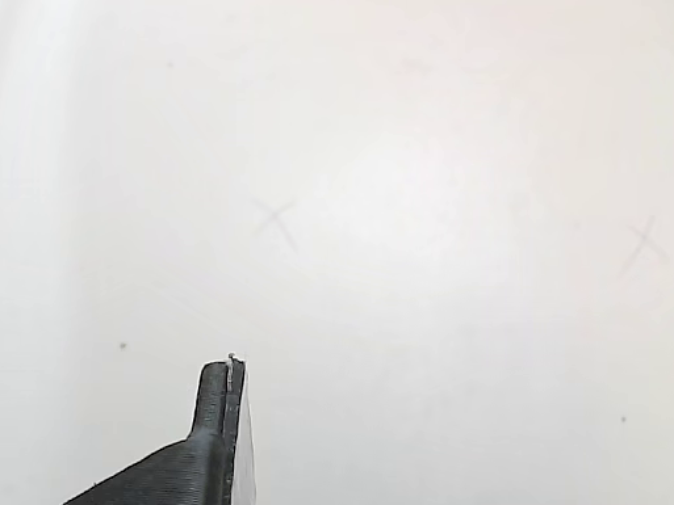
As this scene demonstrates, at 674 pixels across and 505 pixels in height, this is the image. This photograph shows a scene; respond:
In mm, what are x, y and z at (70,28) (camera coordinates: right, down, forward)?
(-82, -69, 259)

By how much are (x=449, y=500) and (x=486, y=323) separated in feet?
0.16

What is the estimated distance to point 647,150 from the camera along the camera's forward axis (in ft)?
0.88

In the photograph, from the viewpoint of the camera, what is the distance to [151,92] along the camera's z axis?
25.4 cm

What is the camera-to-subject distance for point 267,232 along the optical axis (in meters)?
0.24

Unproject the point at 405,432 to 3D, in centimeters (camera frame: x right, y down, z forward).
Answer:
(1.7, 4.6, 22.6)

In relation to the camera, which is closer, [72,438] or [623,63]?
[72,438]

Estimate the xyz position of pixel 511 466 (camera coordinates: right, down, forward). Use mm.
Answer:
(45, 56, 226)

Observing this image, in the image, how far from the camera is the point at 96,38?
259mm

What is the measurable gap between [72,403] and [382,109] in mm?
121

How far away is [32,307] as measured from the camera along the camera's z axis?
0.740 ft

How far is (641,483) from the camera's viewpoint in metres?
0.23

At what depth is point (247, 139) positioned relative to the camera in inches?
9.89

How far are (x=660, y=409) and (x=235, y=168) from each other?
137mm

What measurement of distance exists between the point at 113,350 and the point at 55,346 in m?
0.02

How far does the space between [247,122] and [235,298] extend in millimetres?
52

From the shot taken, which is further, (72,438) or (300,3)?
(300,3)

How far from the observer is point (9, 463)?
20.9 cm

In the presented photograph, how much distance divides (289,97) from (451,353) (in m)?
0.09

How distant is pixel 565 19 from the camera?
283 mm
